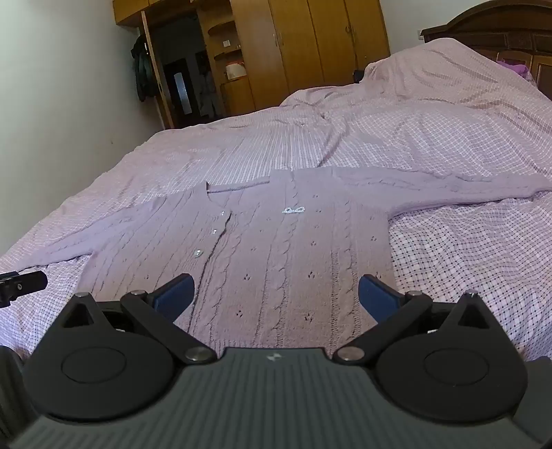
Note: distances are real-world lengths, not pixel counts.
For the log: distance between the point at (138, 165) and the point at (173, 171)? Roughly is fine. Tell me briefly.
Looks like 0.3 metres.

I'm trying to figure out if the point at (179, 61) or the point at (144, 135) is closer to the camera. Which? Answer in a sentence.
The point at (144, 135) is nearer.

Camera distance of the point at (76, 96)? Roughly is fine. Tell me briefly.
1.7 metres or so.

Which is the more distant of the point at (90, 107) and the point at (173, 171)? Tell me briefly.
Looks like the point at (90, 107).

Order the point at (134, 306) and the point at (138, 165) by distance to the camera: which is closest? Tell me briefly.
The point at (134, 306).

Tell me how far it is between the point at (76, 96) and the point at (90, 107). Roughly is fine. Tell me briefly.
Around 0.2 metres, point to point.

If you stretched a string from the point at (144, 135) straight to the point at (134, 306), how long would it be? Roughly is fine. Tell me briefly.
Roughly 3.6 metres in a straight line.

